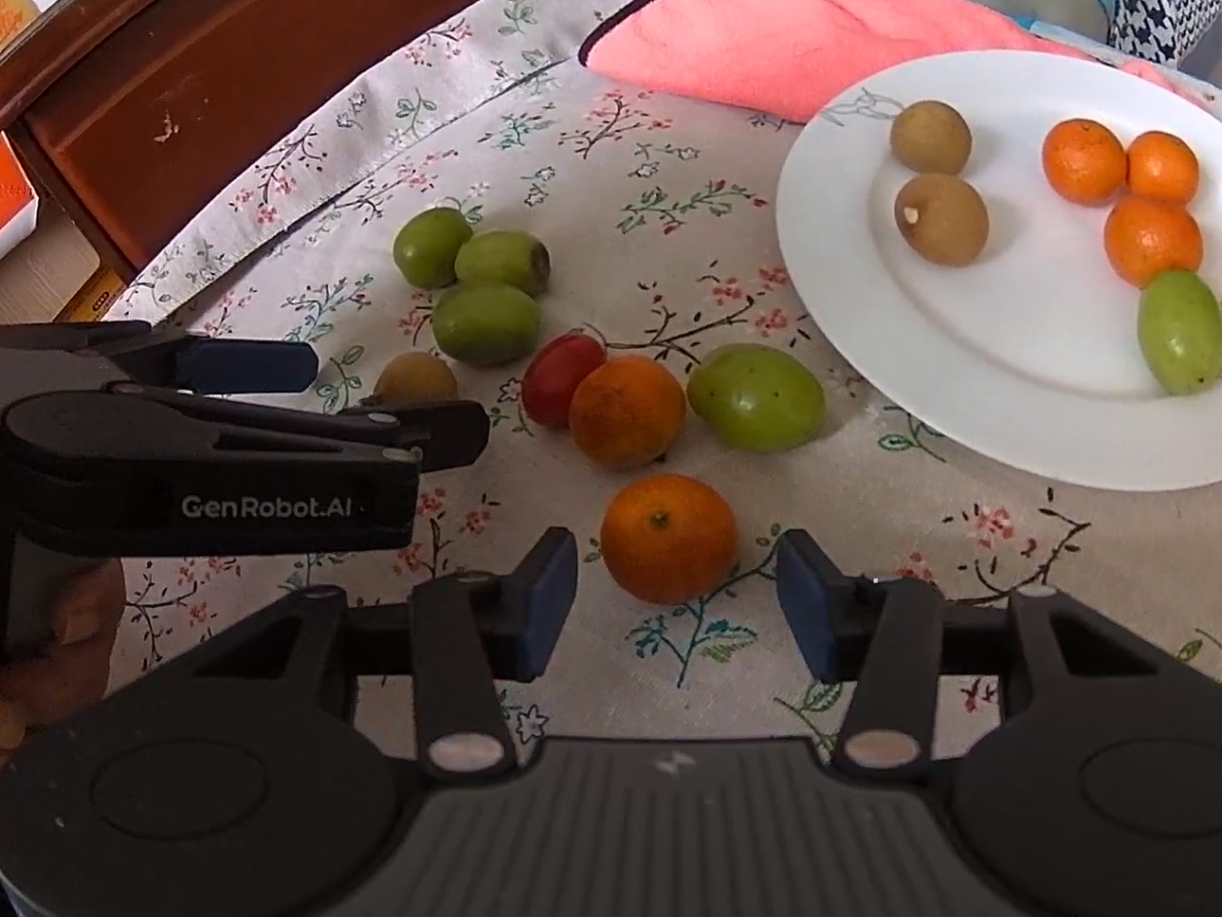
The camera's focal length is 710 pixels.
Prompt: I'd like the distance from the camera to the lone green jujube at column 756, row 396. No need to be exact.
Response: Around 18cm.

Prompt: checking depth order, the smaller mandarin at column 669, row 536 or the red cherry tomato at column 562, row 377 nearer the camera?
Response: That's the smaller mandarin.

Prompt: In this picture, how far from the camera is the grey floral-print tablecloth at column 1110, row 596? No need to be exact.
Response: 14cm, roughly.

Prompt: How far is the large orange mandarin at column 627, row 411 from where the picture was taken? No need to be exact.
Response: Roughly 18cm from the viewpoint.

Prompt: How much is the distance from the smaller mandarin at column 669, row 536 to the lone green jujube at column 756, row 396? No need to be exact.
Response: They're about 4cm apart.

